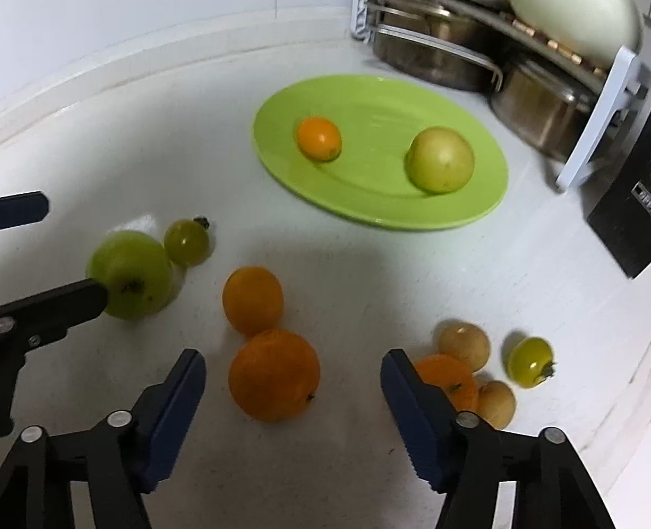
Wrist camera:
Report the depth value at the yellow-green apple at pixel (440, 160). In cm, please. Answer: 20.4 centimetres
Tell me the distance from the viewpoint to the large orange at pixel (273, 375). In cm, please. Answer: 12.2 centimetres
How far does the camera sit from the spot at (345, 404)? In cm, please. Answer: 15.3 centimetres
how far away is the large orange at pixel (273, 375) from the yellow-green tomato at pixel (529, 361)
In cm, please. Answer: 13.4 centimetres
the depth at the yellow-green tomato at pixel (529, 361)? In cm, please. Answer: 14.7 centimetres
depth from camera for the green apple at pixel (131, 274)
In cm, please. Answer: 13.9 centimetres
